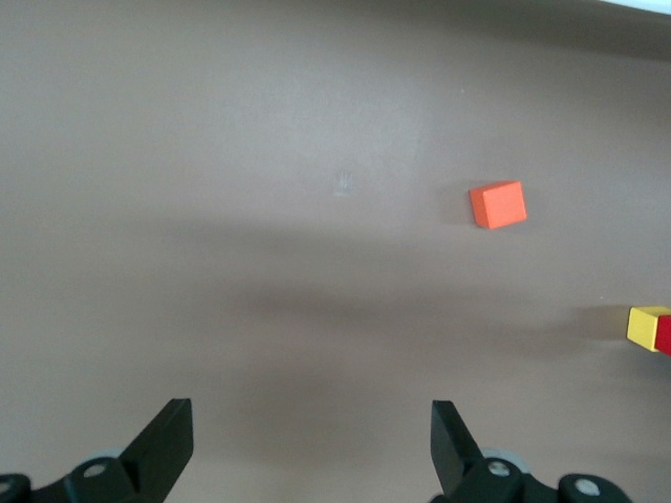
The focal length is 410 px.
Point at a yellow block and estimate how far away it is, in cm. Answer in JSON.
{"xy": [642, 330], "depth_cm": 57.8}
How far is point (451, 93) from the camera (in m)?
0.53
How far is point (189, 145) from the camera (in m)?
0.52
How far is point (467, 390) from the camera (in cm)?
60.7
